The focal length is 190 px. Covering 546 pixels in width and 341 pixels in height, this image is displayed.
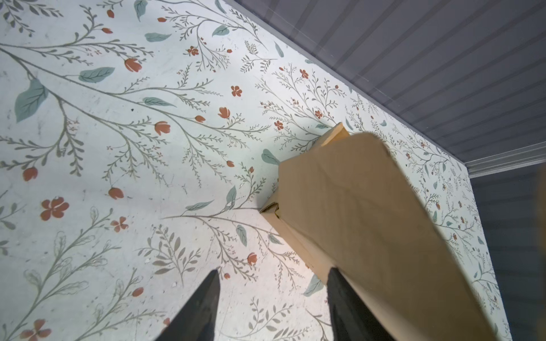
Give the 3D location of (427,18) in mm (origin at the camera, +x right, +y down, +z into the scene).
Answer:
(258, -239, 320)

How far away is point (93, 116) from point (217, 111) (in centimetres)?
12.0

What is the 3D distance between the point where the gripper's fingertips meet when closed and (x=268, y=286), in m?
0.137

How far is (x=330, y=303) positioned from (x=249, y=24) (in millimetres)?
369

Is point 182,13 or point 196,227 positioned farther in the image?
point 182,13

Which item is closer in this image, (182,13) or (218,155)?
(218,155)

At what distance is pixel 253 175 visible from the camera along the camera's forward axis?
9.53 inches

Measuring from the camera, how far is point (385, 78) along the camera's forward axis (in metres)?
0.428

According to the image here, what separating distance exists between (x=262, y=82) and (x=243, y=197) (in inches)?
6.67

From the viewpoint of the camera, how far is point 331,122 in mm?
344

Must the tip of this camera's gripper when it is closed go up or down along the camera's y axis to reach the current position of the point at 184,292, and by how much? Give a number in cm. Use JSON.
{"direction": "down", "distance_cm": 5.4}

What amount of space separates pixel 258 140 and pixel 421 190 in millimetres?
392

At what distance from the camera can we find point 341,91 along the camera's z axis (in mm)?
385

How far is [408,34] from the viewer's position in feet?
1.133

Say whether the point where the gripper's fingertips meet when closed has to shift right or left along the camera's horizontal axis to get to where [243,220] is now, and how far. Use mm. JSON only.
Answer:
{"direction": "left", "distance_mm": 33}

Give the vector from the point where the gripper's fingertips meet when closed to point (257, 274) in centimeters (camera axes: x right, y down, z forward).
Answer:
(-1.6, 5.6, 11.7)

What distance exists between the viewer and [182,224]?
7.50 inches

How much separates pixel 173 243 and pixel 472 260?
628mm

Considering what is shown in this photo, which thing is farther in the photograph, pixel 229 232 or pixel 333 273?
pixel 229 232

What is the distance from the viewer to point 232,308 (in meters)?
0.190

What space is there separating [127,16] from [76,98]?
0.115m

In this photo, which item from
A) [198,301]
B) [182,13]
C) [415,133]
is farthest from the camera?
[415,133]

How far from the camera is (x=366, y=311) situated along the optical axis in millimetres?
67

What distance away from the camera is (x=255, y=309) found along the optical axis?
0.199 metres

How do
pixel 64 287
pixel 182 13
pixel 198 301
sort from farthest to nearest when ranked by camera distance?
pixel 182 13 → pixel 64 287 → pixel 198 301

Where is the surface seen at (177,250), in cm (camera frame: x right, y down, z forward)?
(-9.2, 7.1, 18.2)

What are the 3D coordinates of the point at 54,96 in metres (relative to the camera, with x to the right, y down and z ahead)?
(-0.196, -0.062, 0.171)
